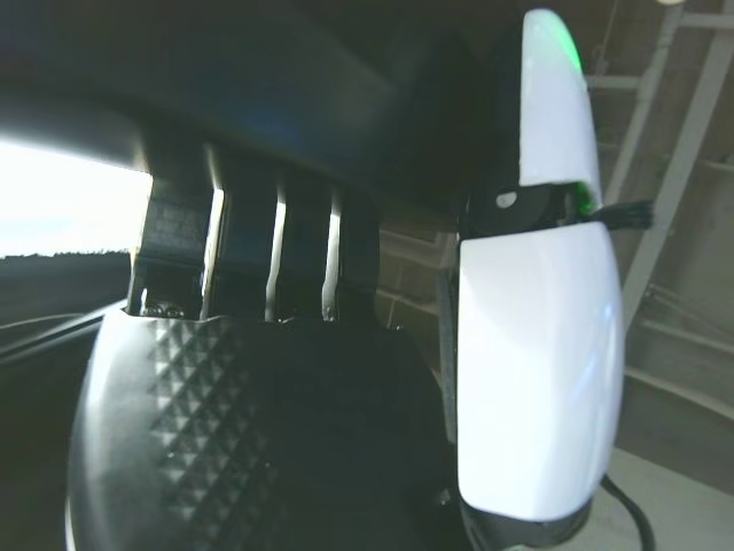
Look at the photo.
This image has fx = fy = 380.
**How much is the distance from the spot at pixel column 25, row 278 to the spot at pixel column 32, row 202 (meters)?**
Approximately 0.09 m

**The spot at pixel column 648, row 282 — depth (meters)?**
Approximately 1.95 m

**Give me the range from the camera to the spot at pixel column 699, row 188. I need it in meters.**
Approximately 1.80 m

**what depth is the spot at pixel column 699, row 286 at
I need it in meters.**
Approximately 1.93 m

**Depth reading at the spot at pixel column 679, row 426 (meters)?**
Approximately 2.13 m

**Does the spot at pixel column 25, row 278 fall at a range of less than 0.7 m from the camera?**
Yep

**Range to the spot at pixel column 32, row 202 (meters)?**
Approximately 0.37 m

